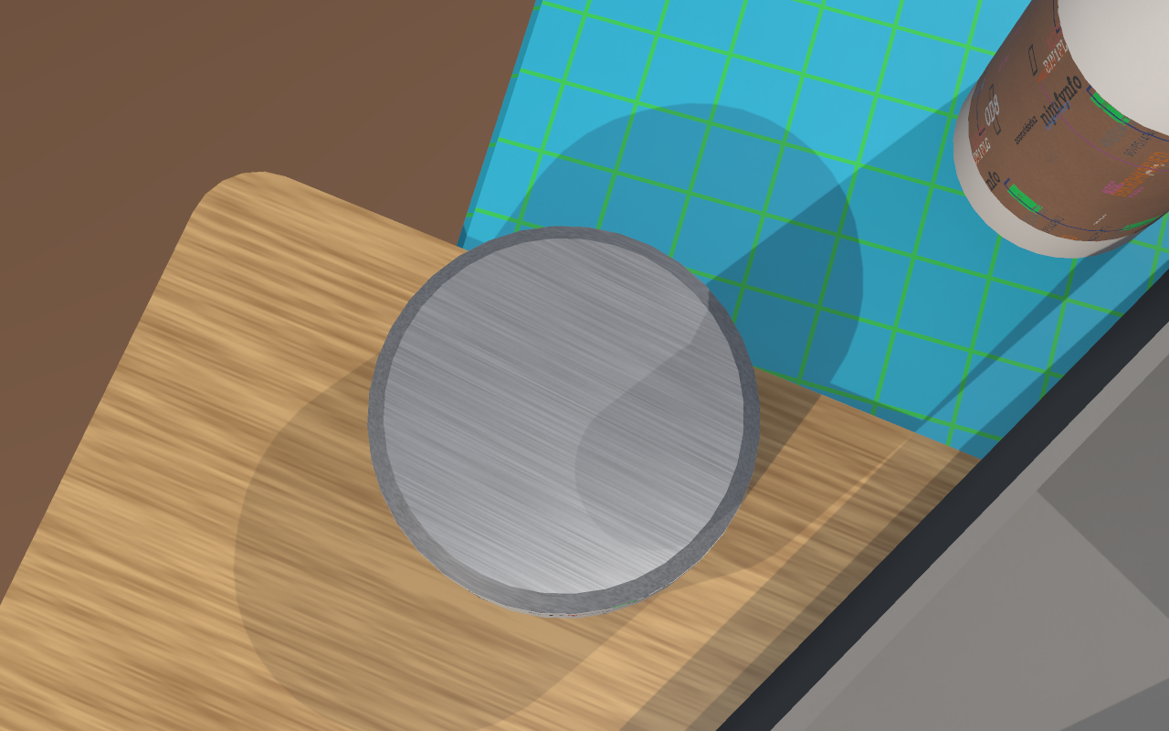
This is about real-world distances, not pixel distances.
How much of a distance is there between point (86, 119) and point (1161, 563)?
1047mm

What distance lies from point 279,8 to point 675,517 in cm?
100.8

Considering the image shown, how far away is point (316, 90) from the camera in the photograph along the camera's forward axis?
1.214 metres

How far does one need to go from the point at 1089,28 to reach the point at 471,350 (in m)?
0.139

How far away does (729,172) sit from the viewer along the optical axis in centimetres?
36.9

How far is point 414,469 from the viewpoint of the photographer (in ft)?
1.035

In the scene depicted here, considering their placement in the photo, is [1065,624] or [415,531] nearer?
[415,531]

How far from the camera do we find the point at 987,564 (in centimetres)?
34.4

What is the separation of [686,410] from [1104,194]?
0.101m

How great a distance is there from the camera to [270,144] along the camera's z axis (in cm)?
120.5

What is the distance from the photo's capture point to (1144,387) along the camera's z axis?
352 millimetres

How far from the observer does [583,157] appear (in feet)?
1.212

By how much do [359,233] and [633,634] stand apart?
0.116m

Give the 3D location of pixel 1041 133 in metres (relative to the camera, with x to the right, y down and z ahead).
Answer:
(0.096, -0.049, 0.314)

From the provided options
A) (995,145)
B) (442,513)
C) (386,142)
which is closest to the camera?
(442,513)

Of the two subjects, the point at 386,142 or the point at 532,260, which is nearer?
the point at 532,260

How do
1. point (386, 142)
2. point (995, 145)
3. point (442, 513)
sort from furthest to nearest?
point (386, 142)
point (995, 145)
point (442, 513)

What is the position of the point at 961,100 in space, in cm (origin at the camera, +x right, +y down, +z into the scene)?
(9.4, -6.6, 37.3)

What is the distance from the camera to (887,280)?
0.363 metres

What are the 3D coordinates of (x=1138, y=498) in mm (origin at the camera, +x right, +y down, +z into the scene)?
(129, 31, 347)

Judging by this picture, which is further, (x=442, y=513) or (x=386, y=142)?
(x=386, y=142)

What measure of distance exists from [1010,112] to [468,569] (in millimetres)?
153

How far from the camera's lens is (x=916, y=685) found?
338 millimetres
